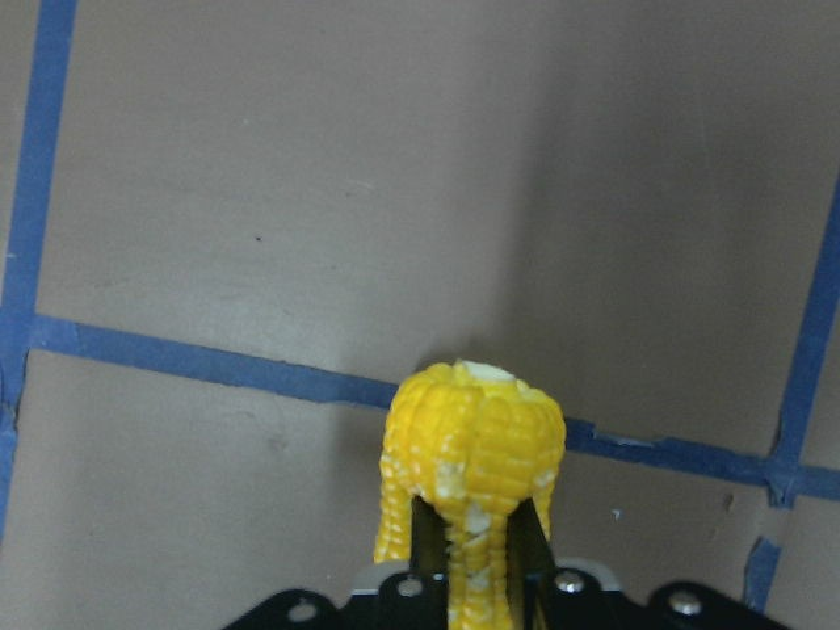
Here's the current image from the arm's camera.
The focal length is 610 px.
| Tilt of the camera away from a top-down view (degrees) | 5 |
